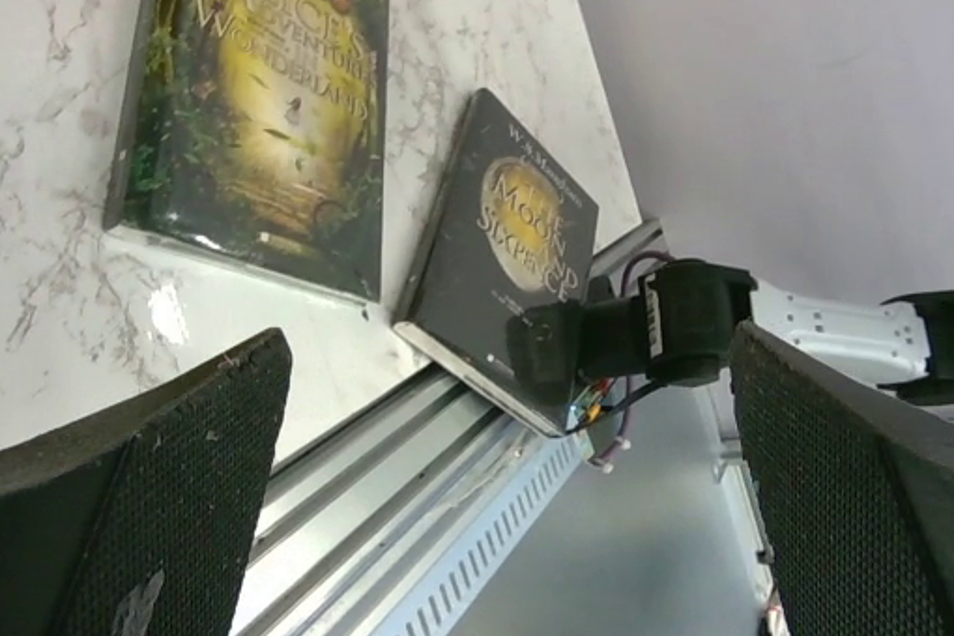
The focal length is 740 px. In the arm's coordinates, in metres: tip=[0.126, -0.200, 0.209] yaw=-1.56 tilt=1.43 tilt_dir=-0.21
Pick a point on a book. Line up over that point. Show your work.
Book: pixel (247, 163)
Spot straight below the gripper: (13, 443)
Gap right in the image: about 0.060 m
Gap up in the image: about 0.137 m
Image right, in the arm's axes = (cos(yaw), sin(yaw)) = (cos(-1.56), sin(-1.56)) = (0.011, -1.000)
Image up, in the arm's axes = (-sin(yaw), cos(yaw)) = (1.000, 0.011)
Move = gap right * image right + gap up * image up = 0.060 * (0.011, -1.000) + 0.137 * (1.000, 0.011) = (0.138, -0.058) m
Goal = tip + move = (0.126, -0.200) + (0.138, -0.058) = (0.264, -0.258) m
Distance to move = sqrt(0.138^2 + (-0.058)^2) = 0.150 m
Lined up already (within 0.02 m)? 0.150 >= 0.02, so no
